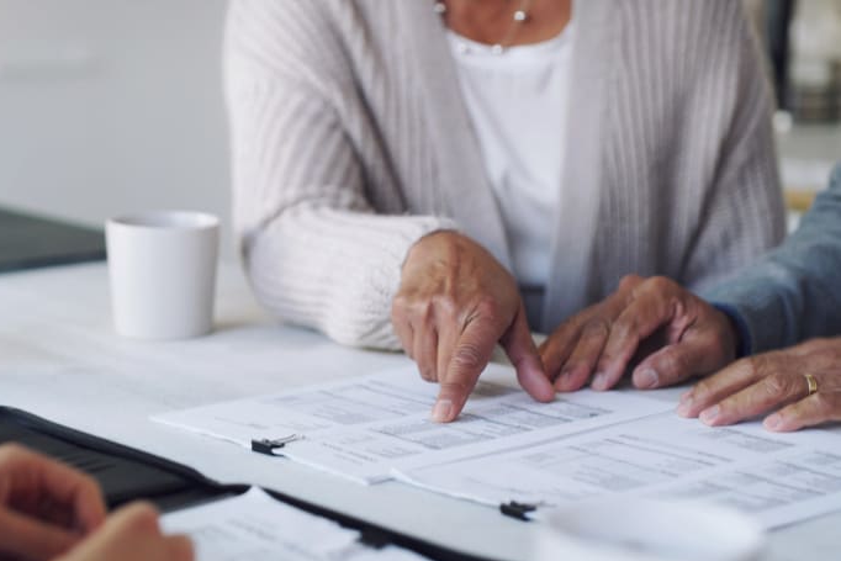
From this vantage point, how far off is the printed document seen at column 401, row 421 (centimeters)?
133 centimeters
Estimate the distance between the camera and the point at column 614, row 205. (in centimeters)
177 centimeters
Say the depth of the second white mug seen at column 163, row 273. (in centimeters)
154 centimeters
